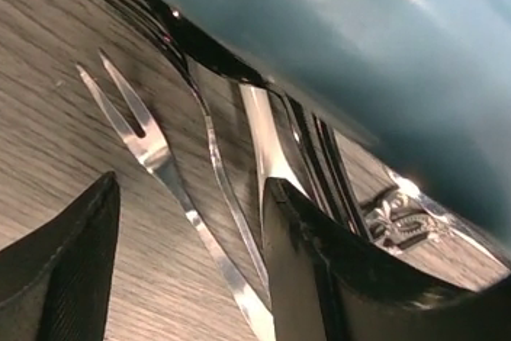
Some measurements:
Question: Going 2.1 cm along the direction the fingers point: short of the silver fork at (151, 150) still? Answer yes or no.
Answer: No

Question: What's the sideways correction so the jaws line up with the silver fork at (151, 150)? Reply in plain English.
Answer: The arm's lateral step to align the jaws with the silver fork at (151, 150) is 1.1 cm left.

